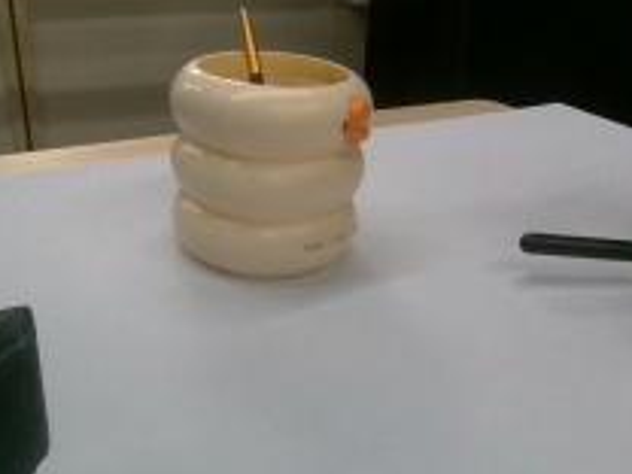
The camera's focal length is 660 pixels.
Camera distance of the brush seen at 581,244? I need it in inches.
Somewhere near 14.4 inches.
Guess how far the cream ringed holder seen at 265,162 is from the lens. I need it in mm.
It's 314 millimeters away.
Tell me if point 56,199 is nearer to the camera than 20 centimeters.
No
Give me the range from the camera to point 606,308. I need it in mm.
Looks like 350 millimeters.
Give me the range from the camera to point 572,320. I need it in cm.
Roughly 33.6 centimeters.
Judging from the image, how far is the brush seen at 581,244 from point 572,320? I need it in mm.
roughly 51 millimeters
